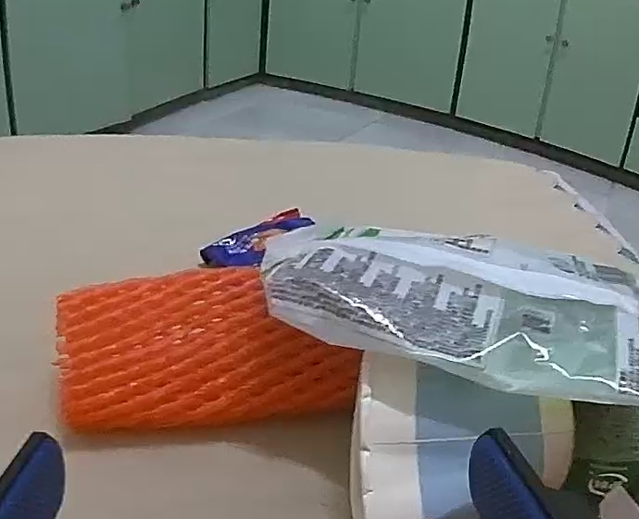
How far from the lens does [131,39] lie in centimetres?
170.9

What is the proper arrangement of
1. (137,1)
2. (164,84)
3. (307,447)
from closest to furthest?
(307,447), (137,1), (164,84)

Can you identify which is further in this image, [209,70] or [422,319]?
[209,70]

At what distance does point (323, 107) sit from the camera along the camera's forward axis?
7.301ft

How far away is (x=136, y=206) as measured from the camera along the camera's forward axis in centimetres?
36.7

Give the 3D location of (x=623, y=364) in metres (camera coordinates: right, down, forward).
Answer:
(0.099, 0.032, 0.162)

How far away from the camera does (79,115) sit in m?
1.633

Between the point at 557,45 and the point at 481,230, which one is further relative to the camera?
the point at 557,45

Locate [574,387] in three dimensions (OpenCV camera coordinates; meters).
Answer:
(0.078, 0.038, 0.157)

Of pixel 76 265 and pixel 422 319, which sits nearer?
pixel 422 319

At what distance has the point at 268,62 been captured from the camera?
2.423 m

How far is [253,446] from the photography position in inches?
8.16

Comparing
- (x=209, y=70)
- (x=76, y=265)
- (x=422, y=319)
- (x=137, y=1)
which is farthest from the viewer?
(x=209, y=70)

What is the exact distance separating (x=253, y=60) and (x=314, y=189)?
2149 mm

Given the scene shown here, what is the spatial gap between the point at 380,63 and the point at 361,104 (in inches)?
7.81

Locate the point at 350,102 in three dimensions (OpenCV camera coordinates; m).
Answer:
(0.137, -0.662, 2.328)

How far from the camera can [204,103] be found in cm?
218.2

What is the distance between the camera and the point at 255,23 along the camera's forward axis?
90.14 inches

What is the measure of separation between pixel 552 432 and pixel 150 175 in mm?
336

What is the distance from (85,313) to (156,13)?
183.0 centimetres

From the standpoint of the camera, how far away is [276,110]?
7.077 feet

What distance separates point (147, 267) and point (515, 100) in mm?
1973

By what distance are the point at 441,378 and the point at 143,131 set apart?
1.842 metres
